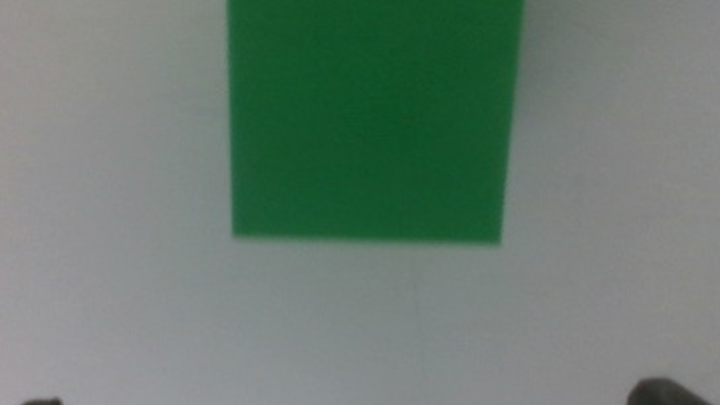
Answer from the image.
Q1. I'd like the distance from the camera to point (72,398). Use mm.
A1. Estimated at 230 mm.

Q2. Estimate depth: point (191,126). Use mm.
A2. Its depth is about 207 mm.

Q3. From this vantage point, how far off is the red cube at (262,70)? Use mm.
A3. I can't find the red cube in this picture.

